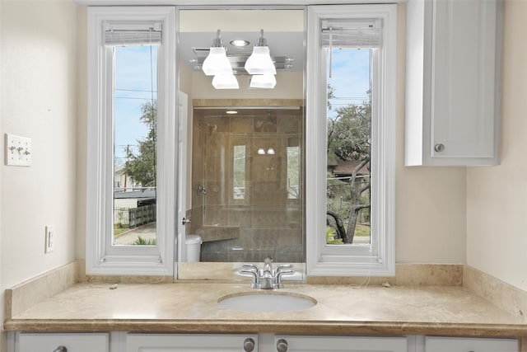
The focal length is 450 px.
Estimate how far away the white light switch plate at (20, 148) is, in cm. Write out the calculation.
Edges: (17, 135), (17, 166)
Actual span ≈ 11.2 cm
Span in pixels = 166 - 135 = 31 px
Distance from the camera = focal length × actual span / span in pixels = 450 × 11.2 / 31 = 162.6 cm
